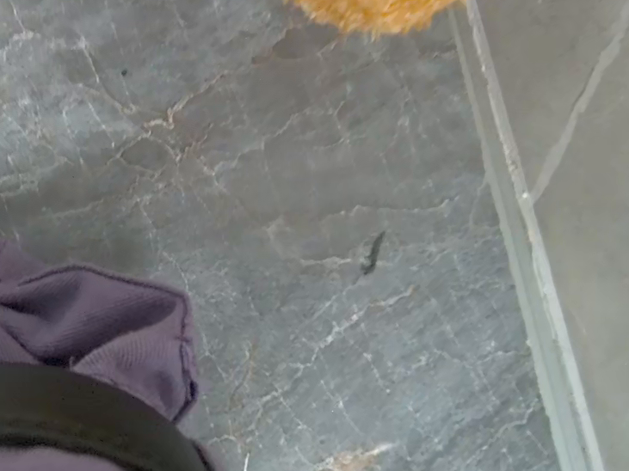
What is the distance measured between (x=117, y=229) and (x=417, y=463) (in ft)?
0.539

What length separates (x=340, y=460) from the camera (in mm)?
262

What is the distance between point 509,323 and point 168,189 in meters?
0.177

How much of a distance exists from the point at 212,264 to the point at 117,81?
91 millimetres

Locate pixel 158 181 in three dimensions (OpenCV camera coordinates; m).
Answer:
(-0.071, -0.023, 0.254)

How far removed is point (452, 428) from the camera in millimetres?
290

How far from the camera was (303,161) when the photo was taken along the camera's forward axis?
11.43 inches

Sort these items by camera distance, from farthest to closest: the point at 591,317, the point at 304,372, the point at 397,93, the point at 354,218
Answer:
1. the point at 591,317
2. the point at 397,93
3. the point at 354,218
4. the point at 304,372

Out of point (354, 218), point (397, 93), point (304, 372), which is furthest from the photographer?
point (397, 93)

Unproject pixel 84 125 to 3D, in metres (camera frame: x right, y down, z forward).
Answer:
(-0.103, -0.047, 0.244)

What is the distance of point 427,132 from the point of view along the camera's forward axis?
327 millimetres

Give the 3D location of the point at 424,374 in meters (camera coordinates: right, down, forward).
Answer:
(0.045, 0.060, 0.291)

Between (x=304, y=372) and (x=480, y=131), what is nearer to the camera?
(x=304, y=372)

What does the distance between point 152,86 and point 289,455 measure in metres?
0.166

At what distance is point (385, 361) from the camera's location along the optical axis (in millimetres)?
284

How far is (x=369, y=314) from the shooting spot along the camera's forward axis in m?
0.286

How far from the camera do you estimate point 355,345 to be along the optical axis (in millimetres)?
279

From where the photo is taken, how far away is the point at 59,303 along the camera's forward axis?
0.201 m

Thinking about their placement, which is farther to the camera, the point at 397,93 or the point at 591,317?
the point at 591,317

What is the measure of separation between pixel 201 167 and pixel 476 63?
169mm

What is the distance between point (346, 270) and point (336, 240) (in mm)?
14

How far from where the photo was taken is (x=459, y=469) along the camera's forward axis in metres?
0.287
